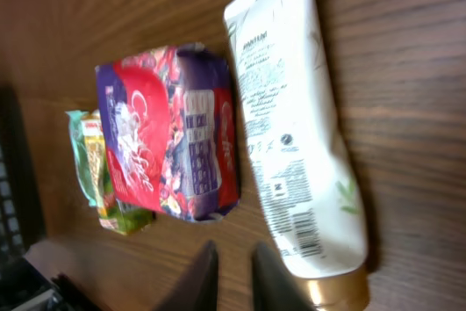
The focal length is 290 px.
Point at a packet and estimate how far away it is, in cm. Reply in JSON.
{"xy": [164, 97], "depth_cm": 19.5}
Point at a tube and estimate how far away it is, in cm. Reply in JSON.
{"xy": [304, 178], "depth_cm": 16.9}
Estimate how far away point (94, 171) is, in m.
0.301
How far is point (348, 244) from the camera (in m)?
0.167
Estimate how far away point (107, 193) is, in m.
0.295
